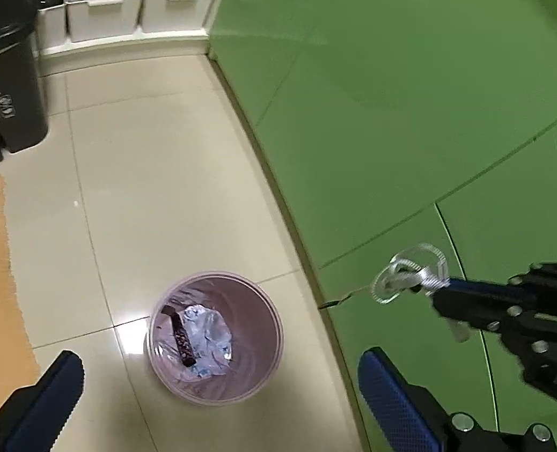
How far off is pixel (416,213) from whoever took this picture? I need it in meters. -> 0.493 m
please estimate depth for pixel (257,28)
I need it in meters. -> 0.712 m
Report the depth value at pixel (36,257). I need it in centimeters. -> 56.9 cm
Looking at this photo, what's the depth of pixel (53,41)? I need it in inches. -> 26.4 in
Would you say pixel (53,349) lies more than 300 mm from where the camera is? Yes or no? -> yes
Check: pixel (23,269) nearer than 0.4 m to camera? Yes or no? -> no
